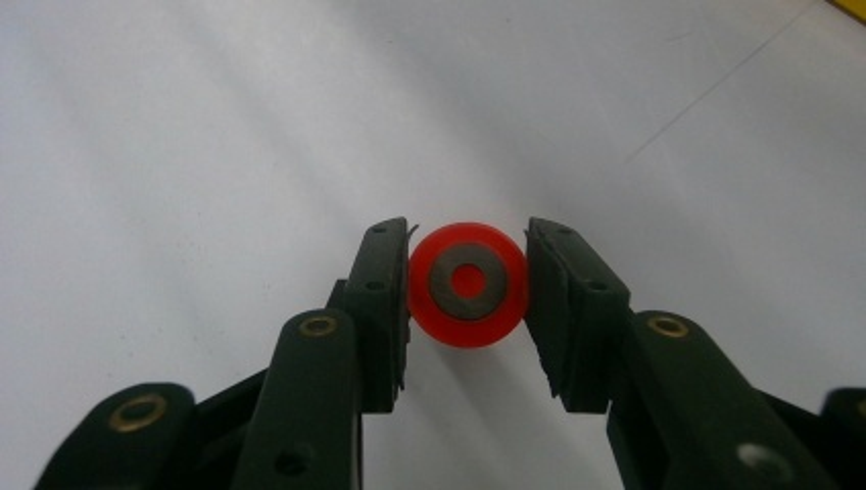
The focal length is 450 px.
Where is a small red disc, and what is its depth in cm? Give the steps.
Position in the image: (466, 262)
Opposite edges: (468, 223), (468, 346)
Apparent size = 346 - 223 = 123 px
Physical size: about 2.7 cm
Depth = focal length * physical size / apparent size = 450 * 2.7 / 123 = 9.9 cm
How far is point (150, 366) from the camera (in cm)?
12.9
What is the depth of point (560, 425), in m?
0.122
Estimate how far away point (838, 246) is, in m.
0.136
